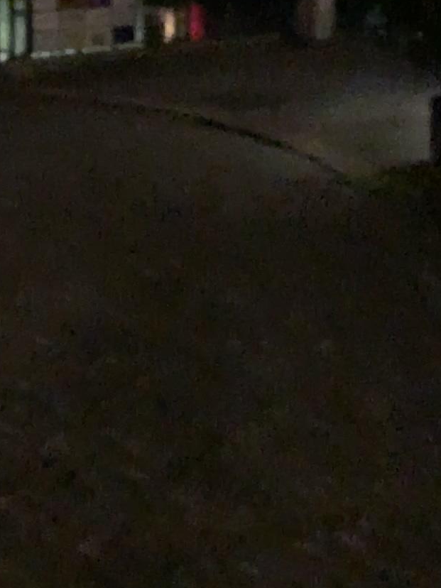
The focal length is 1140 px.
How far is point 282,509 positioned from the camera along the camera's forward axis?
2.78 m

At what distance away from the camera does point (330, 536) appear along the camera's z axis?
267cm

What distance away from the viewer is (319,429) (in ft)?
10.6

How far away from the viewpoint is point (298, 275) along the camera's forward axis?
4570 mm

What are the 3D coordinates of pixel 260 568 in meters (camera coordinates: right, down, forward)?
(0.08, 0.58, 2.52)

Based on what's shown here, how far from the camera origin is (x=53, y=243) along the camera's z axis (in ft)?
15.8

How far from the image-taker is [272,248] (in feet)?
16.1

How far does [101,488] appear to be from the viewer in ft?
9.23

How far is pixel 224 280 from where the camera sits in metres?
4.45

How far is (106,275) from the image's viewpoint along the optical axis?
4.44 meters
